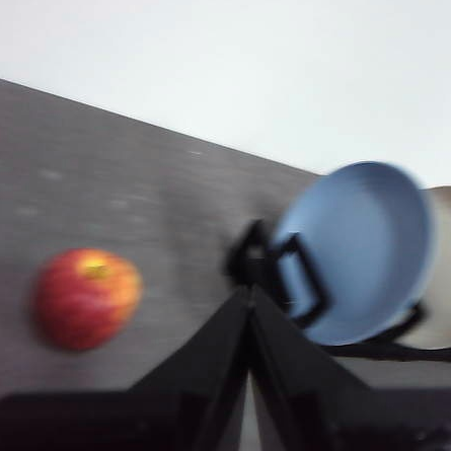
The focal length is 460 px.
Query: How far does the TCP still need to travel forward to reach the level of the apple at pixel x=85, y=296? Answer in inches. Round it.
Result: 8 in.
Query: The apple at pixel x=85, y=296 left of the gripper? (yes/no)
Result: Yes.
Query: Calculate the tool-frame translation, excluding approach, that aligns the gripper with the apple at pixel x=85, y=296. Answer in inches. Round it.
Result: Left 5 in; down 5 in.
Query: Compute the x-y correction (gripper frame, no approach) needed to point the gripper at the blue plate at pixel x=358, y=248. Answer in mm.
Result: Right 120 mm; down 148 mm.
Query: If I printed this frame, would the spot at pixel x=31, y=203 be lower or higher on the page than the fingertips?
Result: Higher.
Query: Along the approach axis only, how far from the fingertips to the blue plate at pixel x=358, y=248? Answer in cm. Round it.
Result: 35 cm.
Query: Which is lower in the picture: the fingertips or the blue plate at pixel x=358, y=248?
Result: The fingertips.
